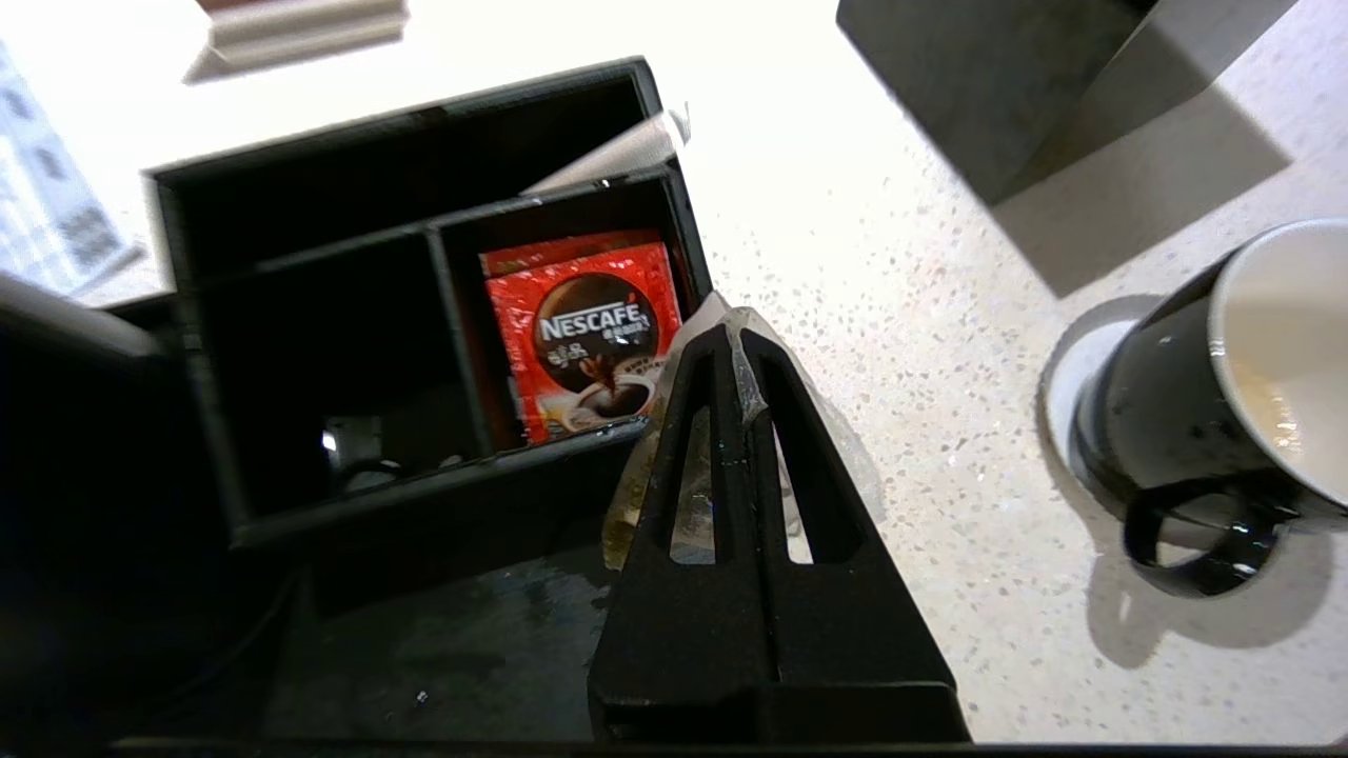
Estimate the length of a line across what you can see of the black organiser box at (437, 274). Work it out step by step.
Physical size ≈ 14.2 cm
Opposite edges: (400, 112), (493, 518)
Size in pixels = √((493 − 400)² + (518 − 112)²) = 417 px
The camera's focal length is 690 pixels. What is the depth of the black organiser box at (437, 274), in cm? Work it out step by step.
Distance = focal length × physical size / size in pixels = 690 × 14.2 / 417 = 23.5 cm
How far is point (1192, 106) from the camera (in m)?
0.332
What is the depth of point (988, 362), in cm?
29.5
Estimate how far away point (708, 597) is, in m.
0.078
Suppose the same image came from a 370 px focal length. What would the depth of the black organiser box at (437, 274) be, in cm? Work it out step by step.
Distance = focal length × physical size / size in pixels = 370 × 14.2 / 417 = 12.6 cm
